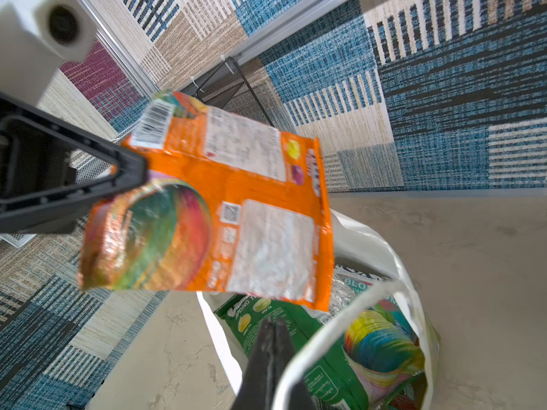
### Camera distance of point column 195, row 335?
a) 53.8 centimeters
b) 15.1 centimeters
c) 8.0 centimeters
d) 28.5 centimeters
a

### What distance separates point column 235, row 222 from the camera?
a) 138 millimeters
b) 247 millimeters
a

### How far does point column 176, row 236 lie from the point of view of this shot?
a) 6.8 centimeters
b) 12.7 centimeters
b

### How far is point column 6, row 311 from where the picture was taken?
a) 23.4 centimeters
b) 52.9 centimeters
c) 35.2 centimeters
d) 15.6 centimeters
b

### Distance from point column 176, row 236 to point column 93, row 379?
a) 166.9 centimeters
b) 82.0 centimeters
b

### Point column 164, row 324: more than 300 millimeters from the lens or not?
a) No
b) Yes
b

